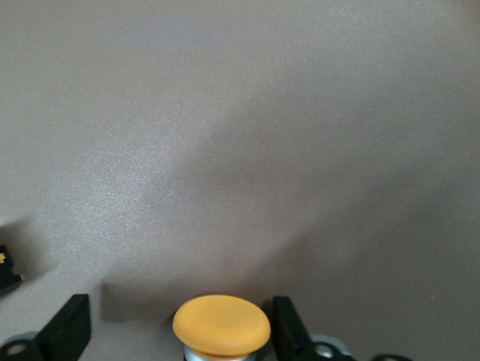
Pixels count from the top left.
Q1. I'm curious how long the yellow button at 213,325 is. (in cm) Return JSON.
A1. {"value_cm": 3.7}

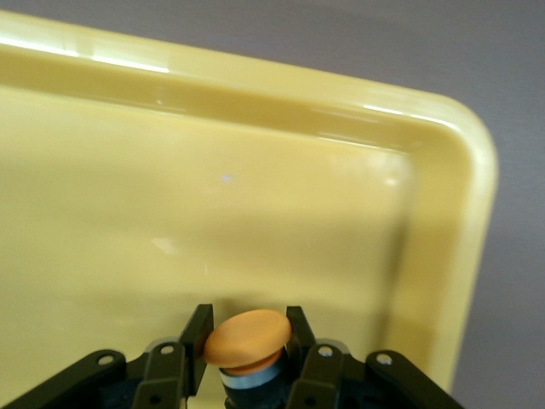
Q2. I'm curious how long the yellow-orange cap at 250,336 is. (in cm) Return JSON.
A2. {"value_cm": 3.5}

